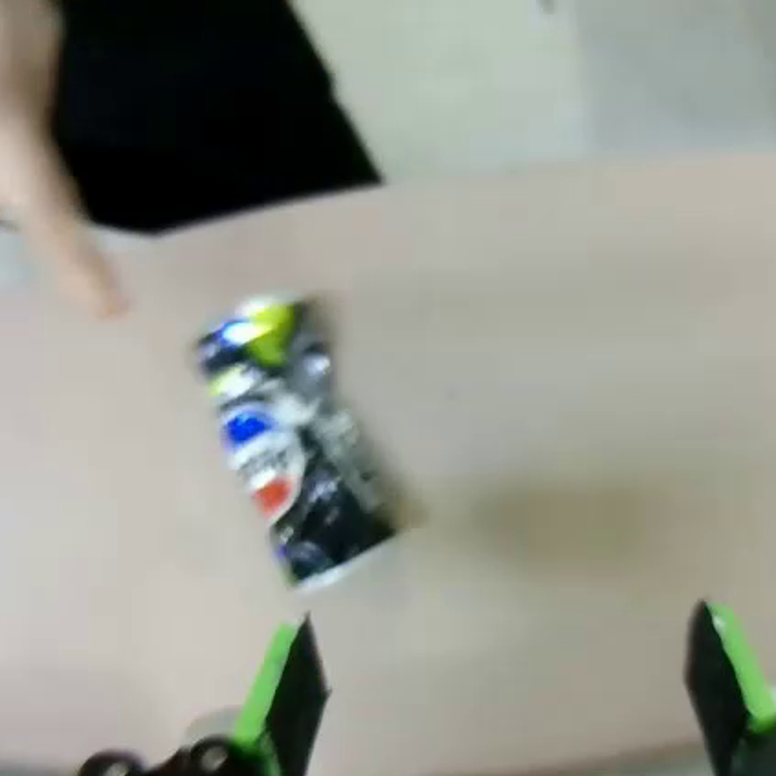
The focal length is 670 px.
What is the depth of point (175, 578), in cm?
29.9
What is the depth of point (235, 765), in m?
0.09
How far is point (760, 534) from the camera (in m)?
0.28
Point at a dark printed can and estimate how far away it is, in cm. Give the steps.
Position in the image: (296, 448)
Edges: (240, 307), (343, 568)
Span in the image = √((343 - 240)² + (568 - 307)²) = 281 px
Actual span ≈ 10.6 cm
Distance from the camera = focal length × actual span / span in the image = 670 × 10.6 / 281 = 25.3 cm
